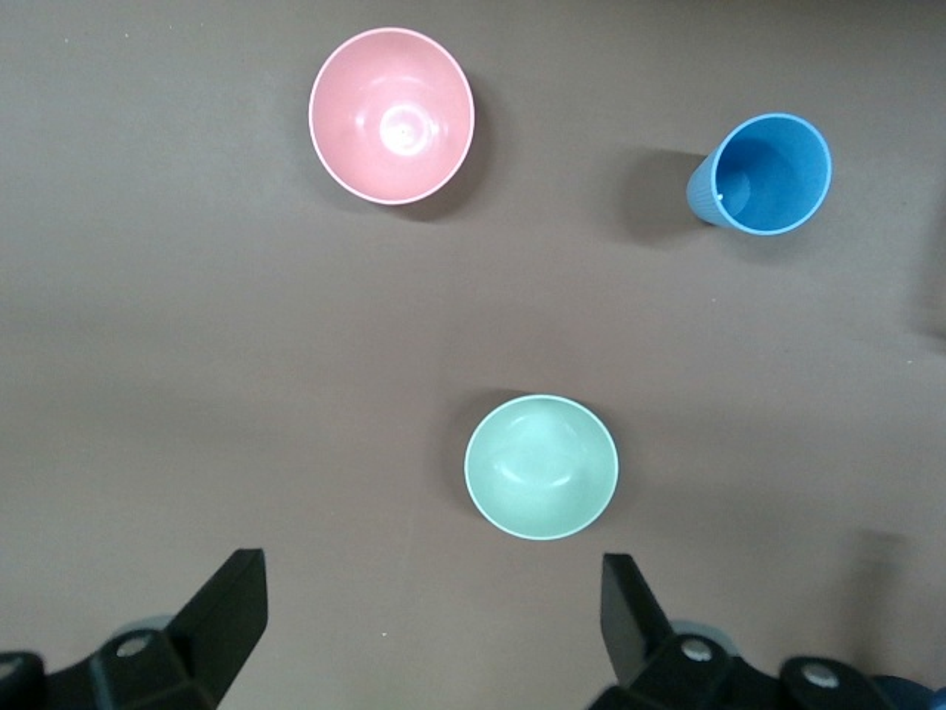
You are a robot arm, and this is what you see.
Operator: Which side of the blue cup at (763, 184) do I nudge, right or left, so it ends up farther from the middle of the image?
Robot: Left.
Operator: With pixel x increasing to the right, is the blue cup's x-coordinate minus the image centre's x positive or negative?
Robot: Positive.
